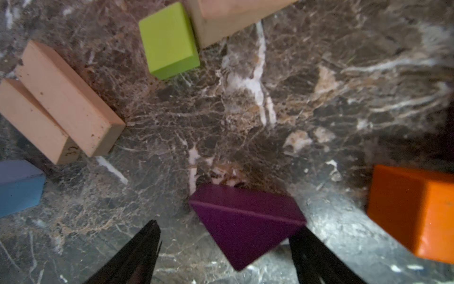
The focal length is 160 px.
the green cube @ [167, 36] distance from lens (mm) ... 92
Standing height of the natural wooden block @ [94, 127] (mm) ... 15
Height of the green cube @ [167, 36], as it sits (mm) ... 16
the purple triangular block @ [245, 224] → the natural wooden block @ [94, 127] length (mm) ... 111
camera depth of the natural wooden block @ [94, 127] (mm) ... 106
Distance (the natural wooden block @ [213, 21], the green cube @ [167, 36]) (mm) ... 29
